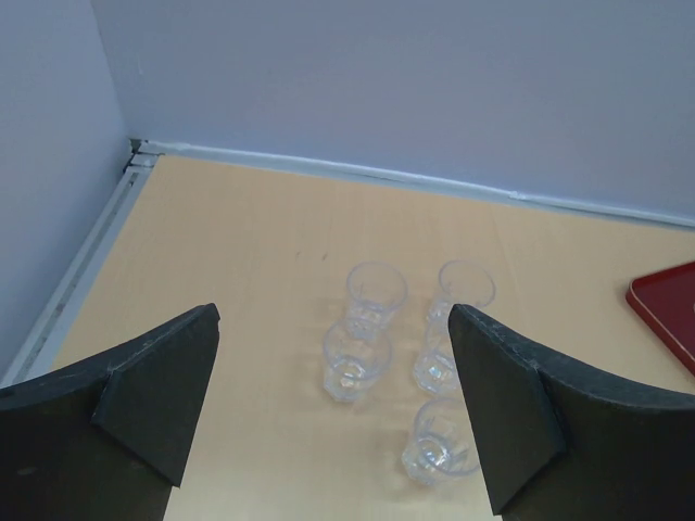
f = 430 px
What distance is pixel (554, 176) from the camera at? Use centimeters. Close to 67.1cm.
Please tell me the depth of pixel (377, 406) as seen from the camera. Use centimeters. It's about 42.1cm away.
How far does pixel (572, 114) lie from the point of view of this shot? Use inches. Depth: 23.1in.
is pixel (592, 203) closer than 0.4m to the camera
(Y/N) N
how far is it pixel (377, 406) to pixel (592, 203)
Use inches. Close to 20.9in.
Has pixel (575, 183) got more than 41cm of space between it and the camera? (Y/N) Y
